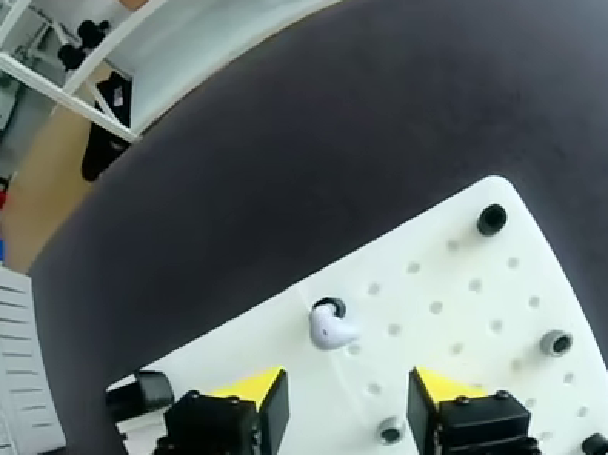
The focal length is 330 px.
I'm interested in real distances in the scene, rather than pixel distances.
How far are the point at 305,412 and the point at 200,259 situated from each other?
0.348 feet

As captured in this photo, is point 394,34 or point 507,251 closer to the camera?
point 507,251

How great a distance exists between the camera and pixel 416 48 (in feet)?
0.565

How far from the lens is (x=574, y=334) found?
98 millimetres

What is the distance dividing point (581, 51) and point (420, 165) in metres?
0.147

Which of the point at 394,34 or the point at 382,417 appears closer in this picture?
the point at 382,417

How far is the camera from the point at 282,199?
177 millimetres

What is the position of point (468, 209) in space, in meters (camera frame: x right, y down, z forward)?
(0.073, -0.009, 0.132)

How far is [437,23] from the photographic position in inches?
6.78

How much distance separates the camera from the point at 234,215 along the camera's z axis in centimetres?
18.7

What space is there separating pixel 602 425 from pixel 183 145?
304mm

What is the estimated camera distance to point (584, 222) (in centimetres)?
11.2

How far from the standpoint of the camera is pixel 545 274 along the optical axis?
0.111 metres

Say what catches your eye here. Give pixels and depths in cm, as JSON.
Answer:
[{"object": "white perforated board", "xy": [477, 274], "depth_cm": 12.3}]

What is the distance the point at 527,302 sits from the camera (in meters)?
0.112

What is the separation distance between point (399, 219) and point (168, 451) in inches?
5.22

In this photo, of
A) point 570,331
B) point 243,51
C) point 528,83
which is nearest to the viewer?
point 570,331

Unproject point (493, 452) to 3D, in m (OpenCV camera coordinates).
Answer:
(0.042, 0.053, 0.053)
